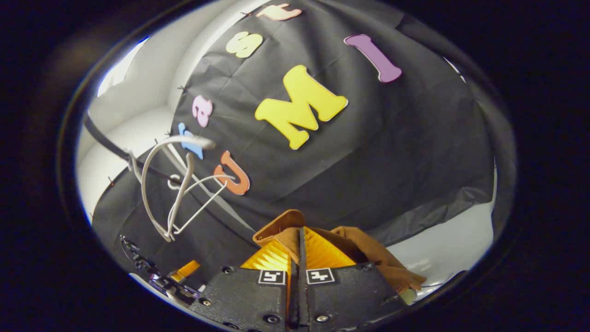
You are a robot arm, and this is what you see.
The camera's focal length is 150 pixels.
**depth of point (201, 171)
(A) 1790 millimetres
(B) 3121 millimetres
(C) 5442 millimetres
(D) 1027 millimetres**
D

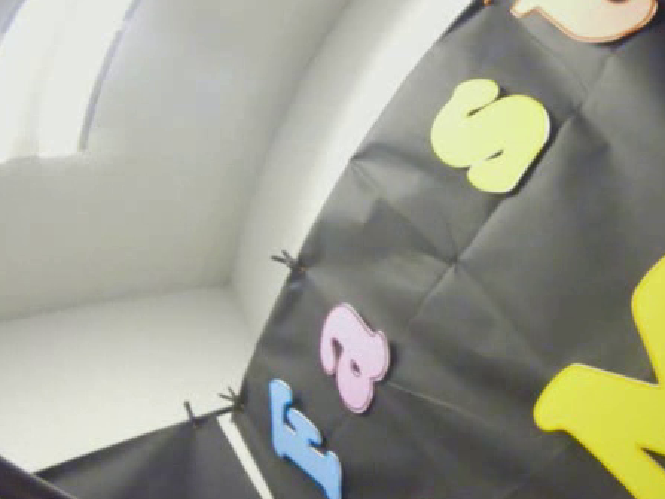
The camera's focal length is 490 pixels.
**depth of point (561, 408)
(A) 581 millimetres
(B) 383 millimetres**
A

